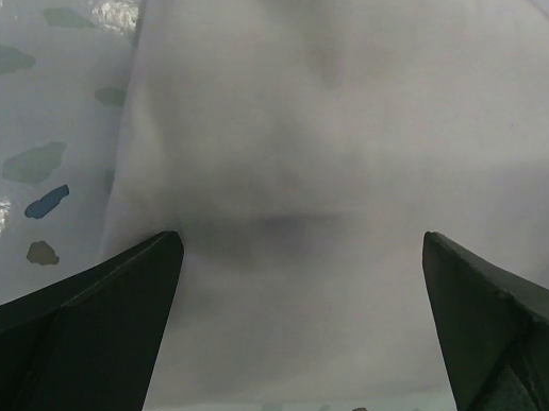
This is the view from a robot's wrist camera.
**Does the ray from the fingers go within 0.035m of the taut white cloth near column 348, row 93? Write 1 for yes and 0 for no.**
1

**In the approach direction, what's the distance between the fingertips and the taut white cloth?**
0.065m

